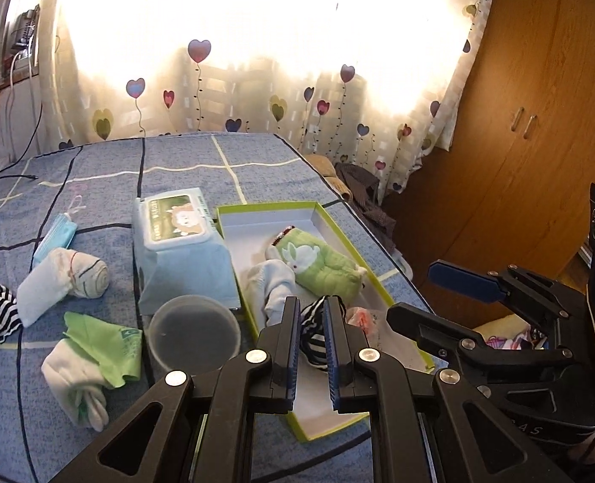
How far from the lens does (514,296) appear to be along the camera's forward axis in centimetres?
12.4

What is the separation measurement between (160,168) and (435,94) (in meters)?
0.88

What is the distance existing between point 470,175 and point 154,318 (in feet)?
3.34

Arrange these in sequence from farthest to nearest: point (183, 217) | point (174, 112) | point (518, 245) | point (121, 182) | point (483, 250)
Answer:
point (483, 250) > point (518, 245) > point (174, 112) > point (121, 182) > point (183, 217)

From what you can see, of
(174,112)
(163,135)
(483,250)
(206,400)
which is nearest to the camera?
(206,400)

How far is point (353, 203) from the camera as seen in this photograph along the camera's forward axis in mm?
857

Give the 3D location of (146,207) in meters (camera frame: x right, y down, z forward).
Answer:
(-0.163, -0.036, 0.247)

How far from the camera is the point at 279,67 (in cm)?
58.8

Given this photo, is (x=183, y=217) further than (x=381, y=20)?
No

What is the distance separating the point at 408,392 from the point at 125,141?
0.63 metres

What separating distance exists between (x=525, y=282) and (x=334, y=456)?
0.675 ft

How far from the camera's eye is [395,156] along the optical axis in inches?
36.58

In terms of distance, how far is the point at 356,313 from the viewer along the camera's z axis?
242mm

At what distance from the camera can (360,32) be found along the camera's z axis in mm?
613

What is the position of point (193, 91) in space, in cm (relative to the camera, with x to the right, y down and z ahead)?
(-27.4, -38.6, 56.0)

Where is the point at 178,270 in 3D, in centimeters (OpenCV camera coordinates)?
(-10.2, 2.5, 20.7)

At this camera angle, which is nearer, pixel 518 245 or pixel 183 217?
pixel 183 217

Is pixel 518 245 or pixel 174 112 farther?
pixel 518 245

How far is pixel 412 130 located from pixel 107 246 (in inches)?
37.94

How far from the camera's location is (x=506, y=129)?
61.9cm

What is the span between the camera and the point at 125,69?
0.39 m

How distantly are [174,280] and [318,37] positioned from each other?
0.73 meters

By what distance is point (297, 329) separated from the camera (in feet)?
0.32
